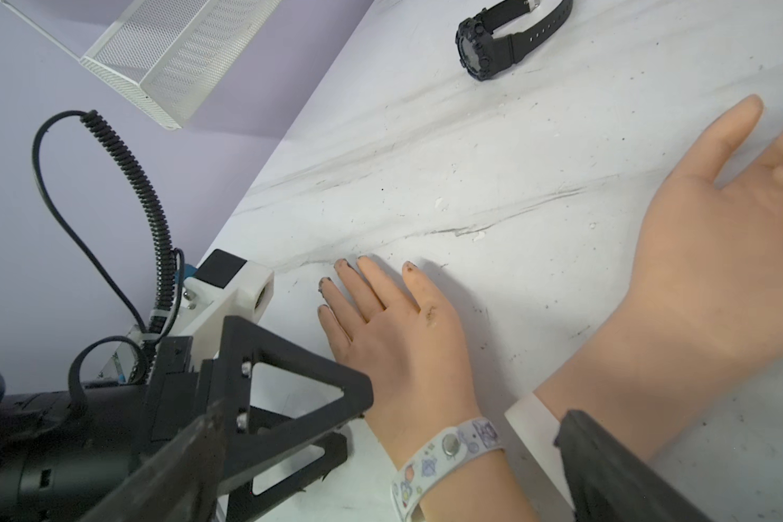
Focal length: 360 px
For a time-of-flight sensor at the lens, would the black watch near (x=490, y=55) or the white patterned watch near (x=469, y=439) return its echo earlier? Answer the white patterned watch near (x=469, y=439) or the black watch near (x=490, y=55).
the white patterned watch

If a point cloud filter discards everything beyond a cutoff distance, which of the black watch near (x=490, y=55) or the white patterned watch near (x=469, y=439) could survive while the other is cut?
the white patterned watch

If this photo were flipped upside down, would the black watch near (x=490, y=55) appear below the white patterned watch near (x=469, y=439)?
yes

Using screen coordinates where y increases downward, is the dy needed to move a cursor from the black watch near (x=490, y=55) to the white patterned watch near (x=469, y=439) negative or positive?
positive

